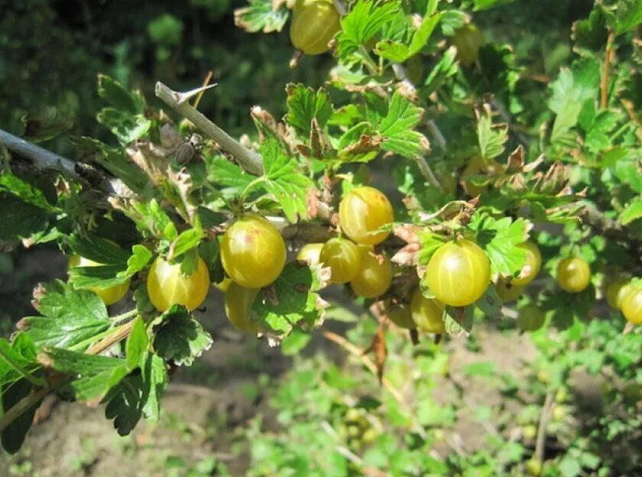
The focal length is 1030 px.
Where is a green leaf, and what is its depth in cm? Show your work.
Position in the image: (85, 372)
Edge pixels: (38, 356), (118, 382)
Size in the image = √((118 − 38)² + (382 − 356)²) = 84 px
True size ≈ 1.7 cm
Distance = focal length × true size ÷ size in the image = 1030 × 1.7 ÷ 84 = 20.8 cm
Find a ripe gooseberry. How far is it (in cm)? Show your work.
Position in the image: (253, 252)
Edge pixels: (247, 215), (258, 287)
Size in the image = √((258 − 247)² + (287 − 215)²) = 73 px
True size ≈ 1.6 cm
Distance = focal length × true size ÷ size in the image = 1030 × 1.6 ÷ 73 = 22.6 cm
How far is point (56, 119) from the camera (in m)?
0.27
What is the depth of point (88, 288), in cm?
23.7
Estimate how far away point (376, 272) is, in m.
0.26
